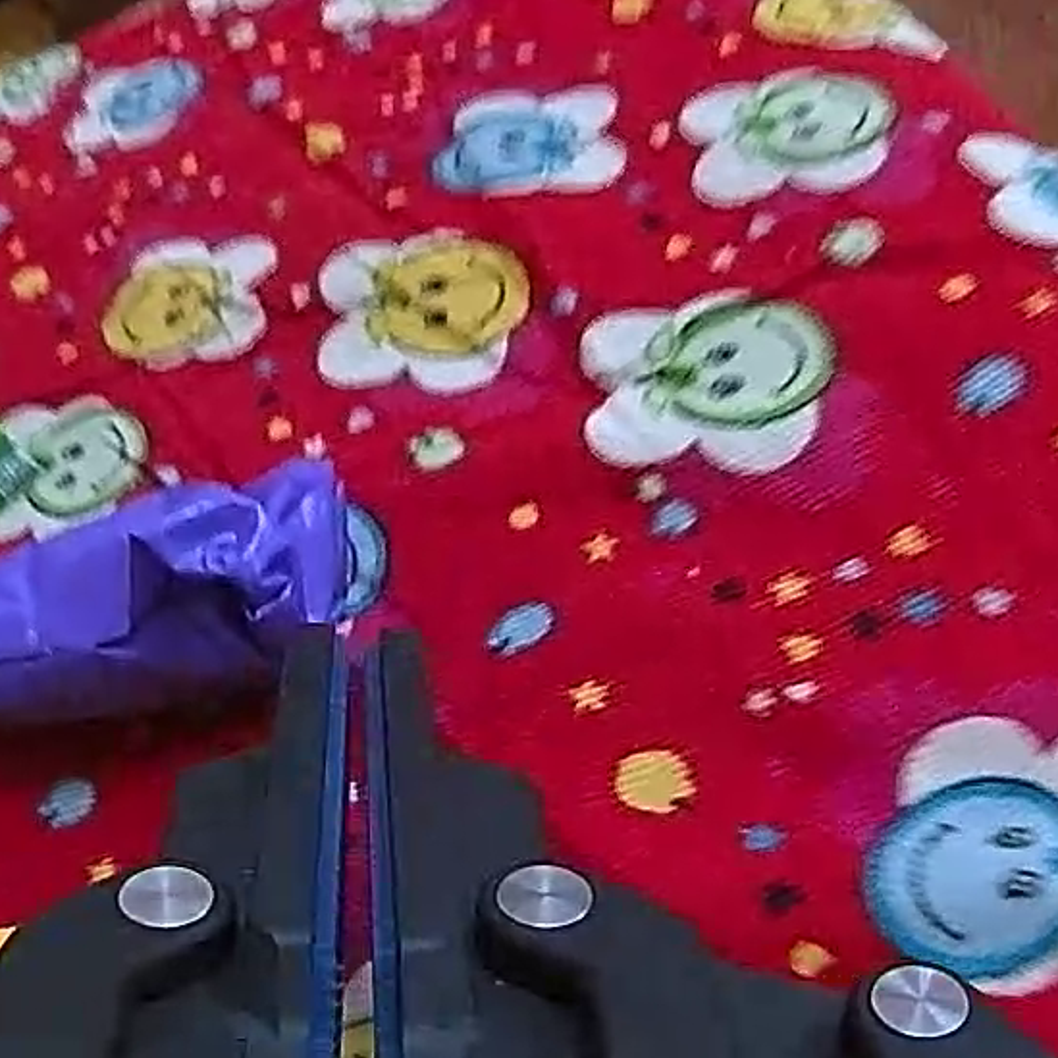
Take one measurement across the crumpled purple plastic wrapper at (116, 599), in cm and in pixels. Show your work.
True span ≈ 2.8 cm
Opposite edges: (92, 517), (151, 712)
Apparent span = √((151 - 92)² + (712 - 517)²) = 204 px
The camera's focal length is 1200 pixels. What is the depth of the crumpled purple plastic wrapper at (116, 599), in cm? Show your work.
Distance from the camera = focal length × true span / apparent span = 1200 × 2.8 / 204 = 16.5 cm
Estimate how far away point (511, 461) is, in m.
0.178
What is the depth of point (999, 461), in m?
0.142
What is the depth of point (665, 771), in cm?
13.5
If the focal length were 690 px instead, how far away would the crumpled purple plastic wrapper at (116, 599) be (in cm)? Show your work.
Distance from the camera = focal length × true span / apparent span = 690 × 2.8 / 204 = 9.5 cm
